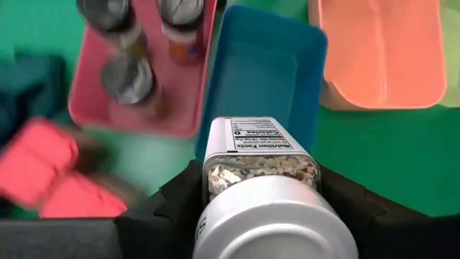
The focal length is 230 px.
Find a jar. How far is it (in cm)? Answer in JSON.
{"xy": [181, 11], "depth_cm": 20.8}
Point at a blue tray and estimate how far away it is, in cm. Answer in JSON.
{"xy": [267, 71], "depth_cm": 32.5}
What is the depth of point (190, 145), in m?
0.30
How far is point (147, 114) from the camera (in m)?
0.26
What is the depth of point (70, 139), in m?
0.21
